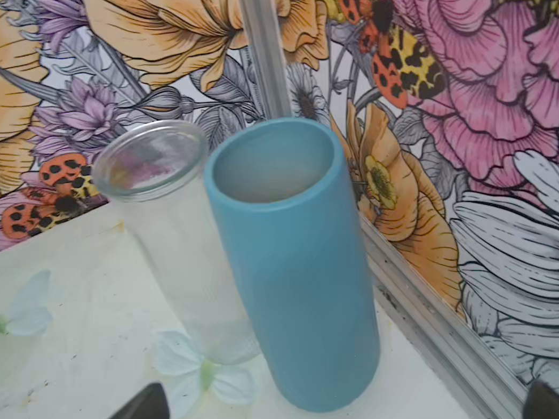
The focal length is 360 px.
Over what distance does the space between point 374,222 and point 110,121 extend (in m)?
0.367

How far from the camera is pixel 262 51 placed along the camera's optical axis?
1.693 feet

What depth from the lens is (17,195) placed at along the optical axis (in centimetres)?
51.5

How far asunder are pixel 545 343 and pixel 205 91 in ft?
1.637

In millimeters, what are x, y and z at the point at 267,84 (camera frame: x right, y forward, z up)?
(-15, 553, 178)

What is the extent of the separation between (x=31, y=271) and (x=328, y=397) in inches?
15.32

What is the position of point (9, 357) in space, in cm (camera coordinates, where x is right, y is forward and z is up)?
(-25.9, 41.2, -13.4)

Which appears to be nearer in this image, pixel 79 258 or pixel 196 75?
pixel 79 258

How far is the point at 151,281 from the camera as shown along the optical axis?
1.431ft

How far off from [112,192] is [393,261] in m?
0.324

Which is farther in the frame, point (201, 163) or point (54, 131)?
point (54, 131)

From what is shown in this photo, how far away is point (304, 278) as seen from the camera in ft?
0.638

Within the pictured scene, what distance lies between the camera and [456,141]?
26.5 cm

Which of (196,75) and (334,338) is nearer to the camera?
(334,338)

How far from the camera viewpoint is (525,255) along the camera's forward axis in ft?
0.814

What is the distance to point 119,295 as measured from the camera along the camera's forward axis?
433mm

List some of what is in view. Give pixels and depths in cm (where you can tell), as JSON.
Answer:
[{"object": "glass vase", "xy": [175, 235]}, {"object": "blue vase", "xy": [303, 280], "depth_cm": 19.5}]

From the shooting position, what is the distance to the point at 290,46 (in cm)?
47.8
